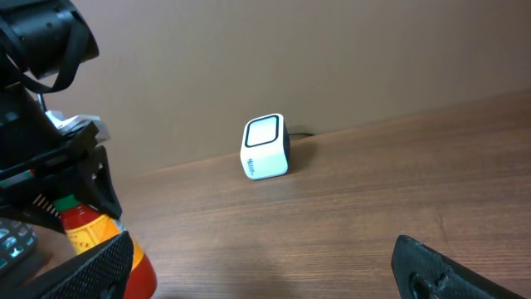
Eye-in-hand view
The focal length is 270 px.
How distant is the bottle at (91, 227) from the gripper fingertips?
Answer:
My estimate: 24.0 centimeters.
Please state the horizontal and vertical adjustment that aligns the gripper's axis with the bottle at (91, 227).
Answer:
It's 16.8 centimeters left and 10.8 centimeters down.
